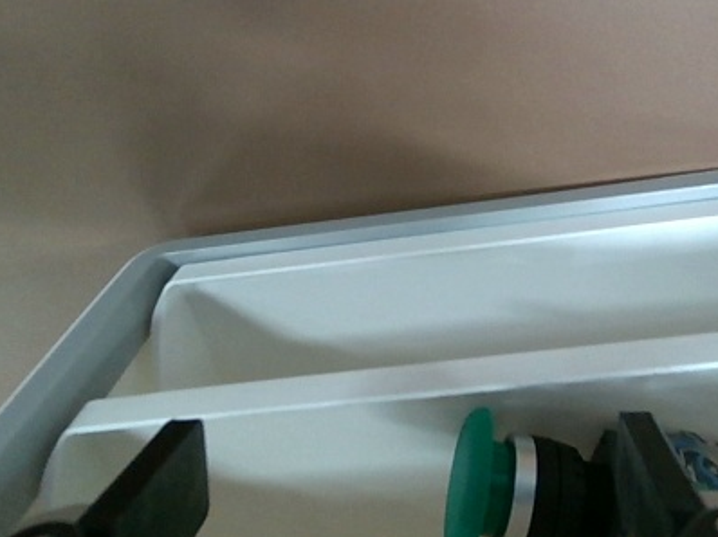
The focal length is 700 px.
**Question:** Measure how far the green-capped push button is from the gripper's fingertips. Use cm. No need to be exact. Answer in a sentence.
**Answer:** The gap between the jaw tips and the green-capped push button is about 2 cm.

